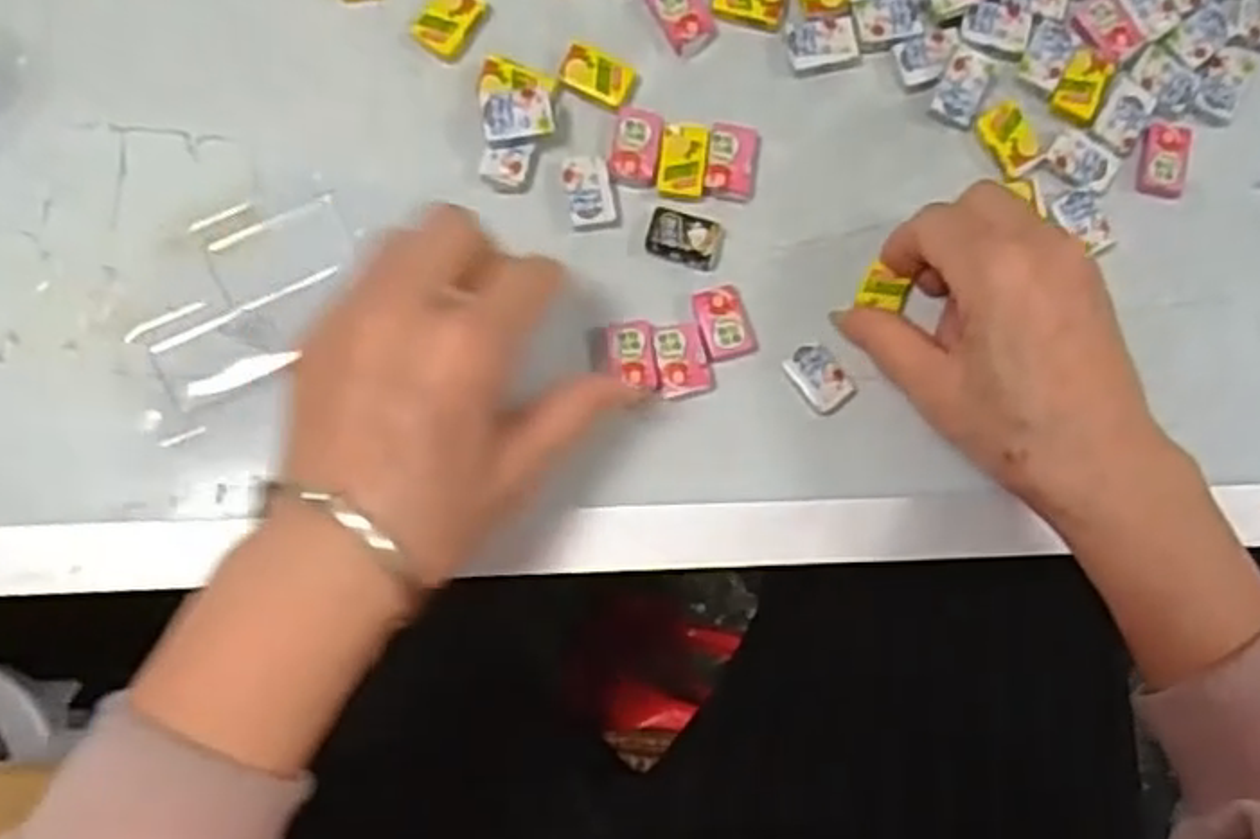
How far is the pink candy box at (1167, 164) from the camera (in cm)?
42.6
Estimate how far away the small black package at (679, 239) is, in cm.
41.3
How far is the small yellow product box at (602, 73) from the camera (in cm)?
41.1
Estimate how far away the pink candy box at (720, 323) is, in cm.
41.4
